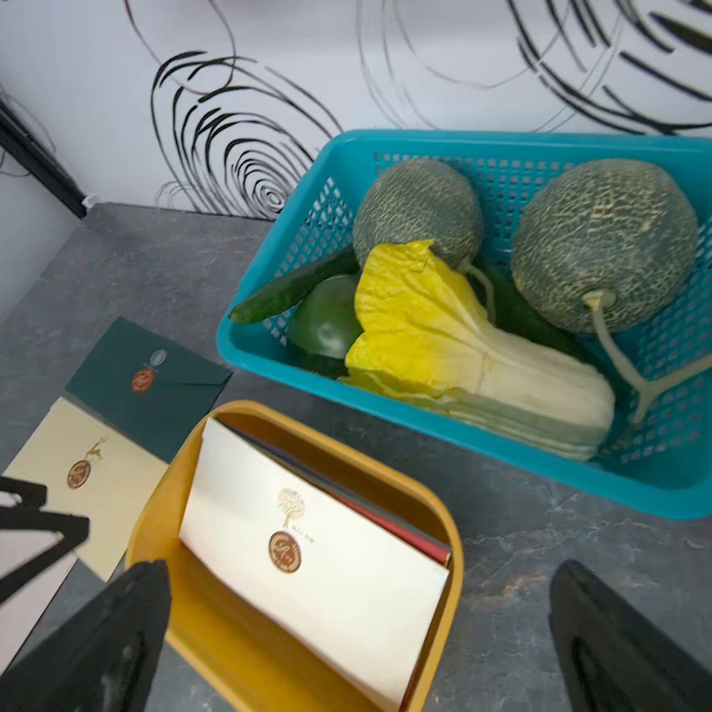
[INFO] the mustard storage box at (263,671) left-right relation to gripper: left
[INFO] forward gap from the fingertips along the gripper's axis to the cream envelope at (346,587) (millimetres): 118
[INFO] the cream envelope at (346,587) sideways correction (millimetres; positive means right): -10
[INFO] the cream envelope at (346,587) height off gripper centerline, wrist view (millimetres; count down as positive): 171
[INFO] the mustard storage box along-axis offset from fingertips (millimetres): 92
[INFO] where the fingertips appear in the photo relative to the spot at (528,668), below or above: above
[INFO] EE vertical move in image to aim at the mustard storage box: down
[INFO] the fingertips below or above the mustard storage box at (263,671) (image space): above
